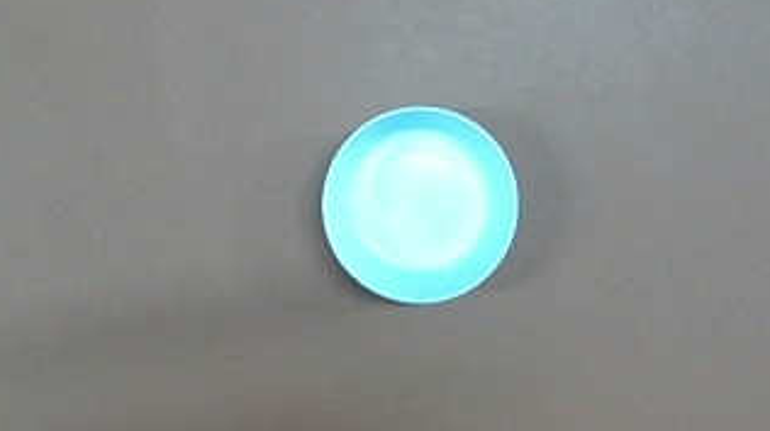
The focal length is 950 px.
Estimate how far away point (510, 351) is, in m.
0.64
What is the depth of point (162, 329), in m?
0.64
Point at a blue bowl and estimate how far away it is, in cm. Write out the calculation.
Pixel: (422, 203)
Endpoints: (320, 205), (520, 205)
Size in pixels = 520 - 320 = 200 px
True size: about 12.5 cm
Distance = focal length * true size / size in pixels = 950 * 12.5 / 200 = 59.4 cm
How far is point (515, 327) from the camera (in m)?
0.64
